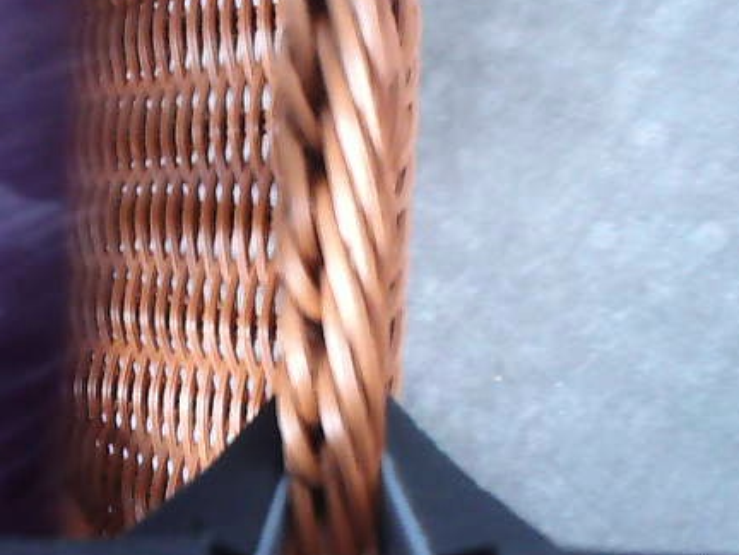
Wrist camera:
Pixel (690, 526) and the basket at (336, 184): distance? 21.1cm.
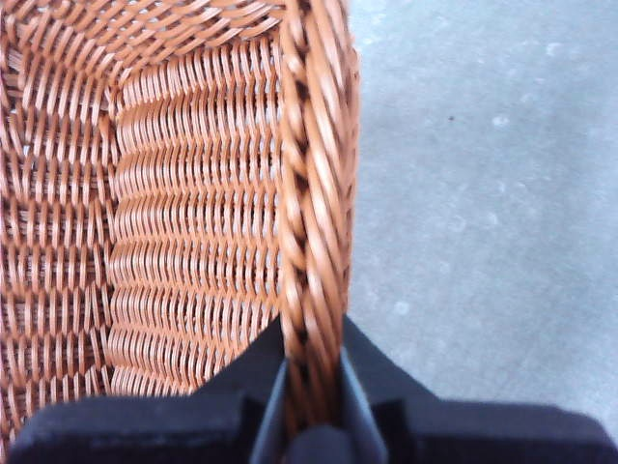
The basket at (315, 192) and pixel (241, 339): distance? 11.1cm.
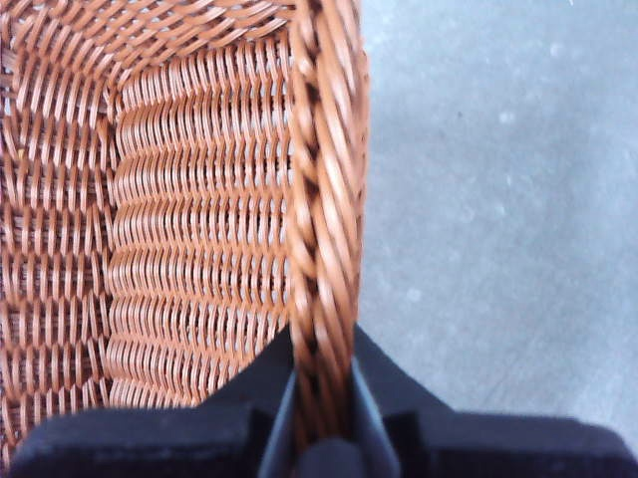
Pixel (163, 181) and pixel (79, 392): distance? 11.3cm.
